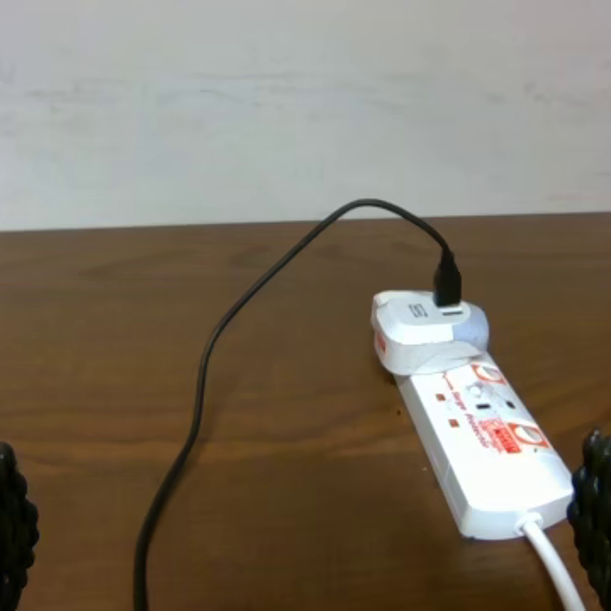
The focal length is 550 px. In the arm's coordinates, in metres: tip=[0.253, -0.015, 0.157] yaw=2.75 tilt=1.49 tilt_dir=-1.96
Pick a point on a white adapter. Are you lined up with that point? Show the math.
White adapter: at (423, 326)
Spot straight below the gripper: below the picture
Gap right in the picture ≈ 0.081 m
Gap up in the picture ≈ 0.227 m
Picture right, in the arm's axes = (cos(yaw), sin(yaw)) = (cos(2.75), sin(2.75)) = (-0.924, 0.382)
Picture up, in the arm's axes = (-sin(yaw), cos(yaw)) = (-0.382, -0.924)
Move = gap right × picture right + gap up × picture up = 0.081 × (-0.924, 0.382) + 0.227 × (-0.382, -0.924) = (-0.162, -0.179) m
New position = tip + move = (0.253, -0.015) + (-0.162, -0.179) = (0.091, -0.194) m
Distance to move = √((-0.162)² + (-0.179)²) = 0.241 m
Lined up (within 0.02 m)? 0.241 ≥ 0.02, so no
